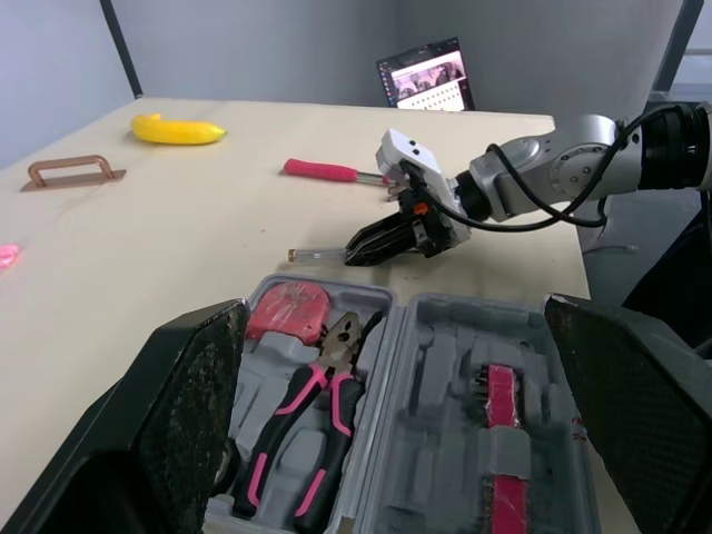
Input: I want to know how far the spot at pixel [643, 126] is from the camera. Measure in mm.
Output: 304 mm
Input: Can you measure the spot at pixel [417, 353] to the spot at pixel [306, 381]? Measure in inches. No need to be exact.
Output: 3 in
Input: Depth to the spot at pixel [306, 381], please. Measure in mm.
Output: 280 mm
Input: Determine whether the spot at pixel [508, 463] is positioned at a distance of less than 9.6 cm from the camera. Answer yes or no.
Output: no
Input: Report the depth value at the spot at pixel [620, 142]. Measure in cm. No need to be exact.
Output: 30 cm
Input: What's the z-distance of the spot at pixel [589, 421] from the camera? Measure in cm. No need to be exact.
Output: 9 cm
